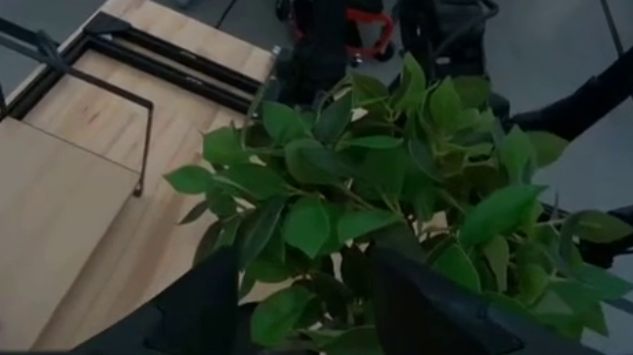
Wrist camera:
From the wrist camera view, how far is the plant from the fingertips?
13.8 cm
